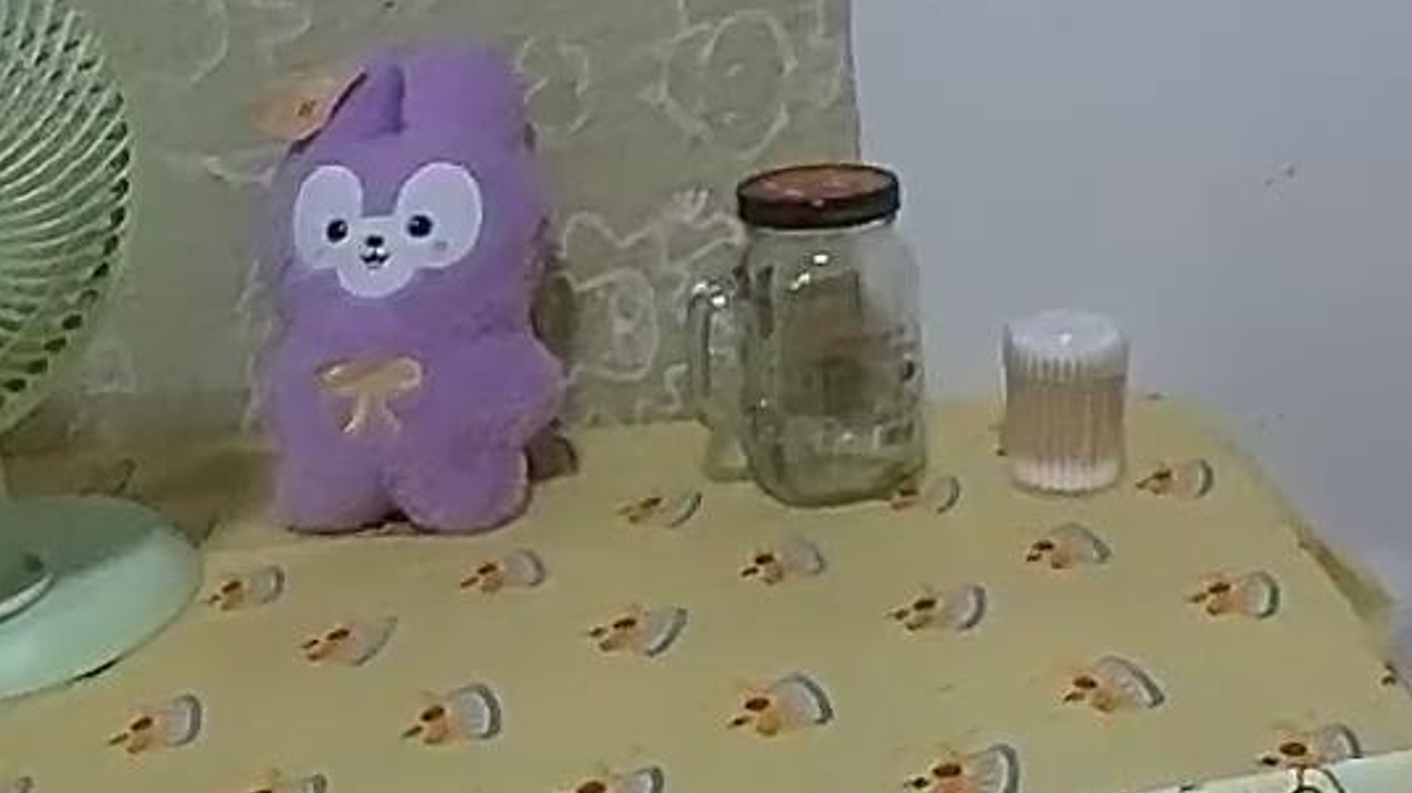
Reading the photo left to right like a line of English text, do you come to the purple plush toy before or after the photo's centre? before
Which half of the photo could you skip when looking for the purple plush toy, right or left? right
